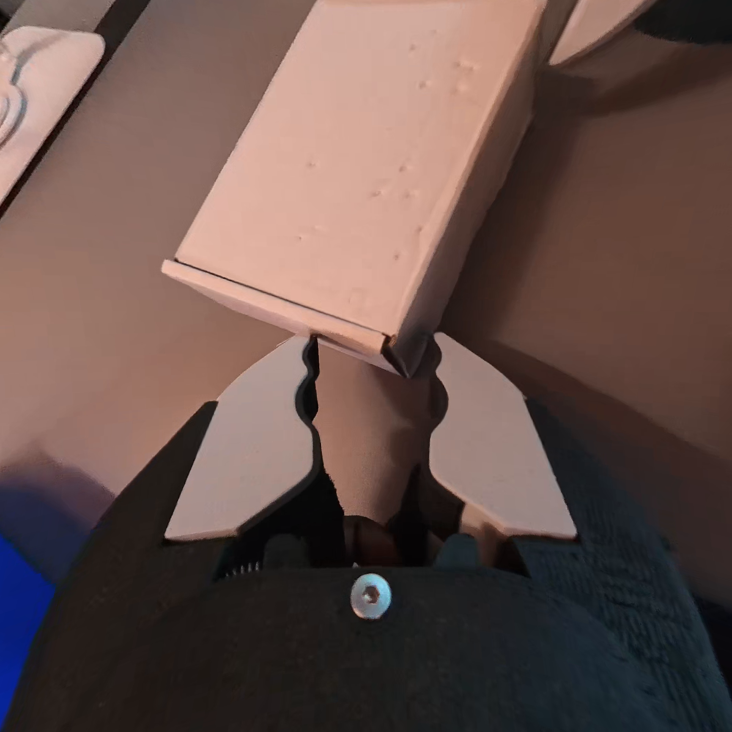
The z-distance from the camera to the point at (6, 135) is 29.5 cm.
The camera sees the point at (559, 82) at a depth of 17.5 cm.
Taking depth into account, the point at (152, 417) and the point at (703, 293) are 26.8 cm apart.
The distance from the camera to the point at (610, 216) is 15.2 cm.
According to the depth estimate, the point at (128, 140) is 26.0 cm from the camera.
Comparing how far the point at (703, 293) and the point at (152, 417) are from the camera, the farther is the point at (152, 417).
